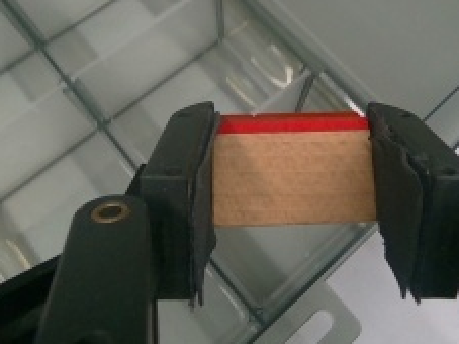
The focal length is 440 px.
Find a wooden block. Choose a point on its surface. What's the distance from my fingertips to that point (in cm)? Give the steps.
Where the fingertips would meet: pixel (288, 134), depth ≈ 11.2 cm
Wooden block: pixel (292, 158), depth ≈ 8.4 cm
Ahead = object depth − fingertip depth = 8.4 − 11.2 = -2.8 cm
Right of the fingertips ≈ -0.2 cm
Down from the fingertips ≈ 0.3 cm
Straight-line distance = √(ahead² + right² + down²) = √((-2.8)² + (-0.2)² + 0.3²) = 2.8 cm
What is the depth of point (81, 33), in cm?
19.5
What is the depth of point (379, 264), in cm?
16.6
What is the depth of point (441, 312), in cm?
16.1
